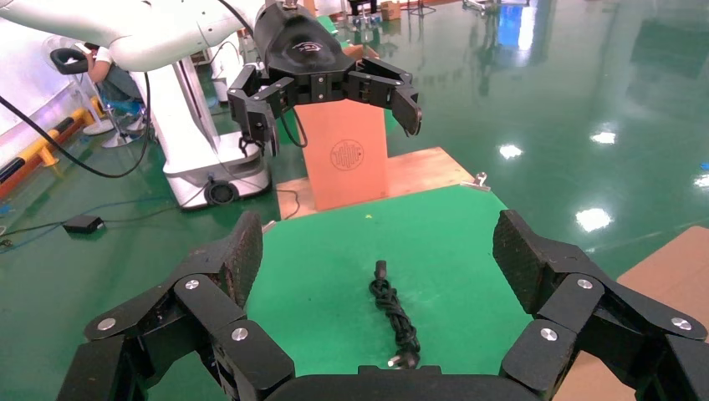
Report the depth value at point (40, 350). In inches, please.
52.7 inches.

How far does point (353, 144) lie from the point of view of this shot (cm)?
144.5 centimetres.

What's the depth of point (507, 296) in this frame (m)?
0.599 metres.

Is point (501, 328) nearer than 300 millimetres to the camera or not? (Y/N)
N.

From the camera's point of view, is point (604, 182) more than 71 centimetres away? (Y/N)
Y.

